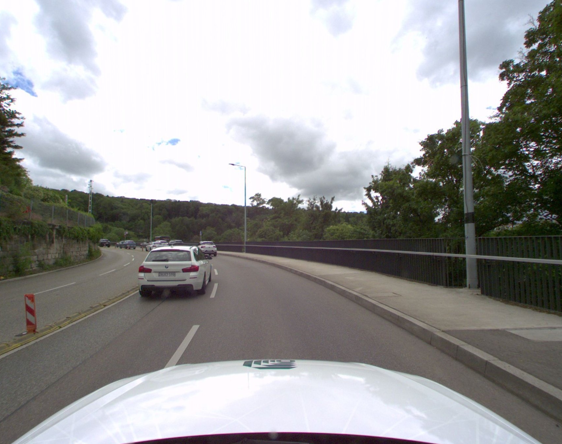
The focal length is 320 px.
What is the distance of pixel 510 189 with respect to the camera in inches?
386

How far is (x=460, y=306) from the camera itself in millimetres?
6201

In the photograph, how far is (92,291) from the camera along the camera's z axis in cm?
1026

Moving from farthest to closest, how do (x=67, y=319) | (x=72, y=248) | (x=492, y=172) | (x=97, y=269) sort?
(x=72, y=248) > (x=97, y=269) > (x=492, y=172) > (x=67, y=319)

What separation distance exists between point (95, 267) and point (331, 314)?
19783 mm

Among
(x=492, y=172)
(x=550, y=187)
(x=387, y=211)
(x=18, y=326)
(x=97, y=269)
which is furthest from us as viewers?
(x=97, y=269)

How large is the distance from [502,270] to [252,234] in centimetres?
4510

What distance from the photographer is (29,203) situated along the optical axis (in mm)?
16671

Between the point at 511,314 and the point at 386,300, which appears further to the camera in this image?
the point at 386,300

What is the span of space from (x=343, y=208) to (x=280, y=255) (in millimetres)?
6838

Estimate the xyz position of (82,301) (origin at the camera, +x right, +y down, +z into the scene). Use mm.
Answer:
(-5562, 2184, 8516)

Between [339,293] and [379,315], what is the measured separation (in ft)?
8.47

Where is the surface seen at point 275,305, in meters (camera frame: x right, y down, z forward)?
(-0.14, 1.96, 7.44)

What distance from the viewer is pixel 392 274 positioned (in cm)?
1144

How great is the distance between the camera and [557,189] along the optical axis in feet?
30.3

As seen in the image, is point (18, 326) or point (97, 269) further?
point (97, 269)

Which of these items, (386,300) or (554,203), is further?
(554,203)

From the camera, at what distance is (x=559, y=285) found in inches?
222

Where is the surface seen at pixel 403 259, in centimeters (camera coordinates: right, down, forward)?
(406, 125, 1082)

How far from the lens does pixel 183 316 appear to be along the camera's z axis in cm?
646

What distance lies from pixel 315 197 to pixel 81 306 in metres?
23.9

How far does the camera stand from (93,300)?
28.0 ft

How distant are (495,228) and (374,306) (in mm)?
8918
